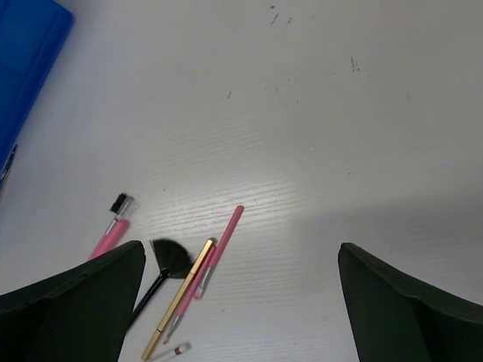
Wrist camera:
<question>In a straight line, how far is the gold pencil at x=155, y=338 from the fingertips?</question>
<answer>From the fingertips, the distance to the gold pencil at x=155, y=338 comes to 257 millimeters.</answer>
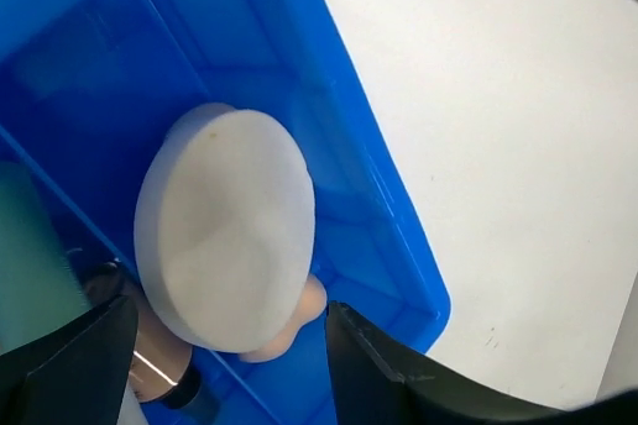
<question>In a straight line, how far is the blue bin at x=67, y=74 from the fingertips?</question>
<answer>From the fingertips, the distance to the blue bin at x=67, y=74 comes to 111 millimeters.</answer>
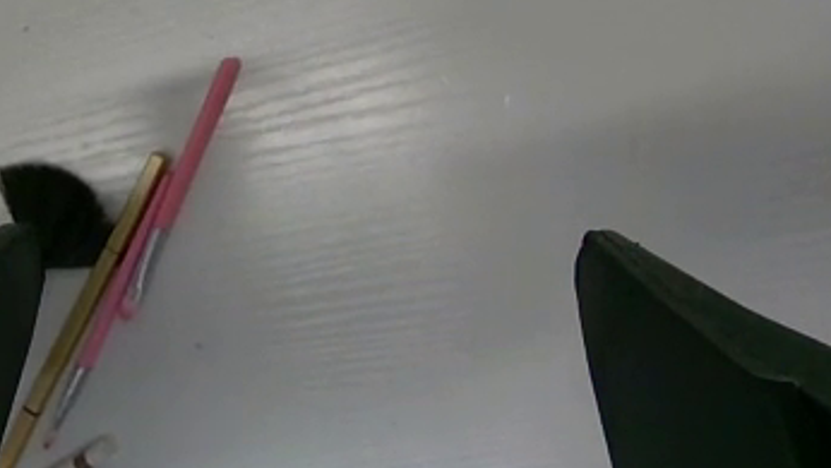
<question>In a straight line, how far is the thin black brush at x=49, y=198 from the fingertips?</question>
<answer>From the fingertips, the distance to the thin black brush at x=49, y=198 comes to 229 millimeters.</answer>
